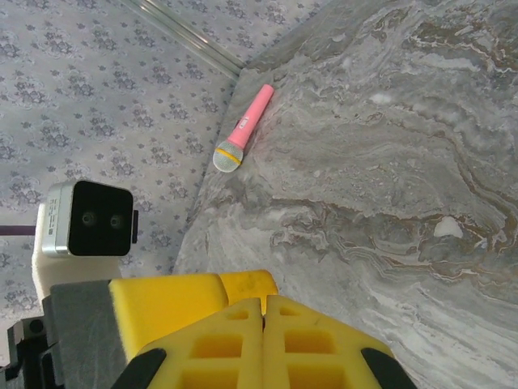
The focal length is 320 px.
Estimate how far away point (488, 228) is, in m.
0.227
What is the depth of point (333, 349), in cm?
6.6
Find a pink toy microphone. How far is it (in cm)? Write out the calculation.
Pixel: (227, 157)
Endpoints: (221, 170), (256, 95)
Apparent size = sqrt((256 - 221)^2 + (170 - 95)^2) = 83 px
Actual size ≈ 15.5 cm
Distance = focal length * actual size / apparent size = 320 * 15.5 / 83 = 59.8 cm
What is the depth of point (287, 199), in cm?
43.1
